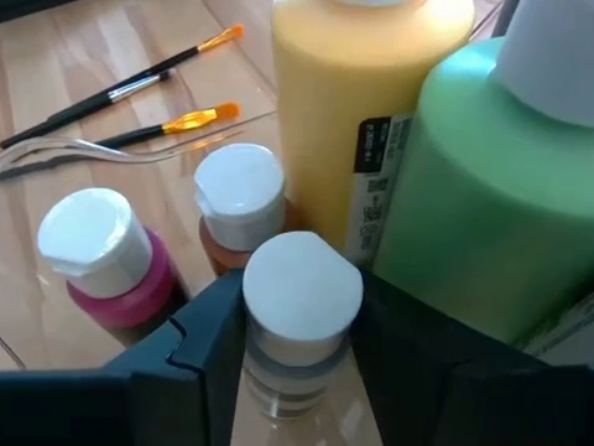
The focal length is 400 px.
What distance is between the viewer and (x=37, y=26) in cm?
36.1

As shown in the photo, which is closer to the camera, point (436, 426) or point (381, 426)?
point (436, 426)

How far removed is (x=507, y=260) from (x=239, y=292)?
5.5cm

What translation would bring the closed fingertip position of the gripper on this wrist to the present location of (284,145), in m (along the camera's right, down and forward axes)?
(-0.007, -0.043, 0.019)

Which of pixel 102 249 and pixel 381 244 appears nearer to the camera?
pixel 102 249

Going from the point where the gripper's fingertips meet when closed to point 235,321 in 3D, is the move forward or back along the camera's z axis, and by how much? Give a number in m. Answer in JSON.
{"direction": "back", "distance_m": 0.028}

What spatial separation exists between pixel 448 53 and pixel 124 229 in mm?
91

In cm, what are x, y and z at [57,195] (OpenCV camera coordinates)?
(-15.4, -1.8, 24.4)

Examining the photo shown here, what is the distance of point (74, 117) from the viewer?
0.28 m

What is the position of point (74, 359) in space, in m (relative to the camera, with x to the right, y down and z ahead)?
(-0.109, 0.067, 0.186)

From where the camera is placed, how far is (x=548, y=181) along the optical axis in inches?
2.63

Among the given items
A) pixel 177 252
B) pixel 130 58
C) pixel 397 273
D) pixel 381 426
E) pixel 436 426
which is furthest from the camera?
pixel 130 58

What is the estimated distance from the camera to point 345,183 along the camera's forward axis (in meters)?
0.12

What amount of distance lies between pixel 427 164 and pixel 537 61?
2.4cm

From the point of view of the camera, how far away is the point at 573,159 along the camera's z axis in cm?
6.6

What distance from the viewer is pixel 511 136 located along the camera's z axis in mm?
69

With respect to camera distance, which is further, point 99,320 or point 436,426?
point 99,320

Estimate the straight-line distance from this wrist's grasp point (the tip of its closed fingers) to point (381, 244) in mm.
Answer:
32

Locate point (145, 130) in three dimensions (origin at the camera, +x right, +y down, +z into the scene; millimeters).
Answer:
(-106, -64, 269)

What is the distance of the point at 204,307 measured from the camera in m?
0.08

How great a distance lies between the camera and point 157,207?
9.36 inches

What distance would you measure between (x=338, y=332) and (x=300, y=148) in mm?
56

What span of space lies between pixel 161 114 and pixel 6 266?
14.1 centimetres

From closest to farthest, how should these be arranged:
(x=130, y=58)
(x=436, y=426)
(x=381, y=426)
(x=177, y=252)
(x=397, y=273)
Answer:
(x=436, y=426) → (x=381, y=426) → (x=397, y=273) → (x=177, y=252) → (x=130, y=58)

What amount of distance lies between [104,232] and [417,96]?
3.41 inches

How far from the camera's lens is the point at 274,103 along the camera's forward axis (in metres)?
0.29

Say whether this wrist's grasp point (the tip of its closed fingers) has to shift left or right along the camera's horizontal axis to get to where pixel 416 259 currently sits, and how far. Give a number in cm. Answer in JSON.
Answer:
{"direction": "right", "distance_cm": 2.7}
